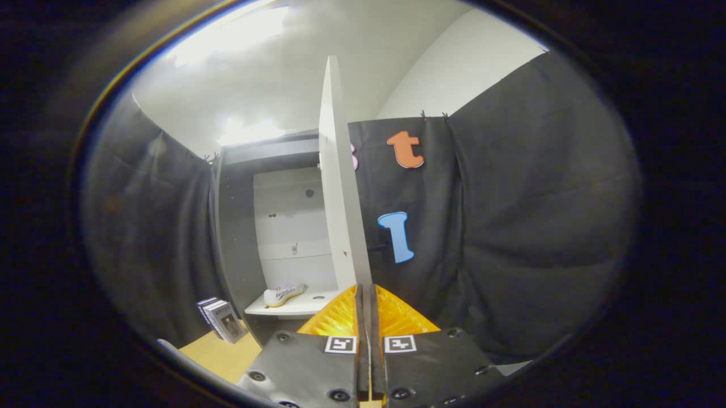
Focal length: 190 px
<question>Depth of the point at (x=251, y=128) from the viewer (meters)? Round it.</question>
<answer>1.78 meters</answer>
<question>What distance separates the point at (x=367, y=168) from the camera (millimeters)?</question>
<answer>951 millimeters</answer>
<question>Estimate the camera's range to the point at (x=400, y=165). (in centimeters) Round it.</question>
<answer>93 centimeters</answer>
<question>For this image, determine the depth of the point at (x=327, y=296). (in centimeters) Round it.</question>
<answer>57 centimeters</answer>
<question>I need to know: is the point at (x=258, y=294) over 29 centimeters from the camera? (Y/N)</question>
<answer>Y</answer>
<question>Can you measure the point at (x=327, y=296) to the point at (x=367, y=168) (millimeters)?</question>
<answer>721 millimeters</answer>
